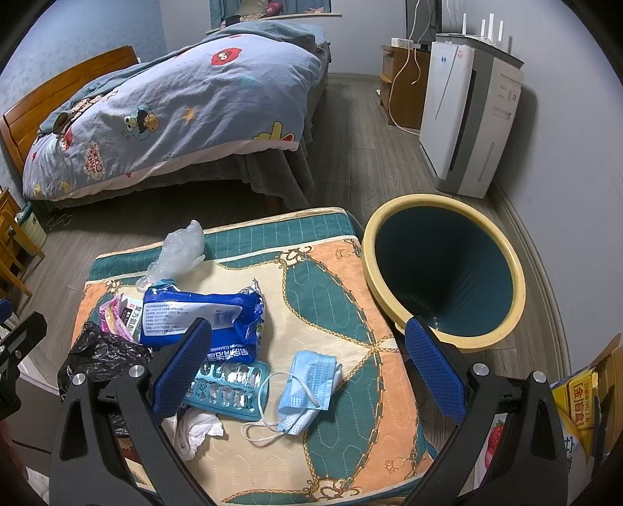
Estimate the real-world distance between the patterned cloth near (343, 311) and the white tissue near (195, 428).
220 mm.

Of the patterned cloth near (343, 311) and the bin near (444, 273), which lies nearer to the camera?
The patterned cloth.

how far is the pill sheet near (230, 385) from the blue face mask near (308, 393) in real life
83 mm.

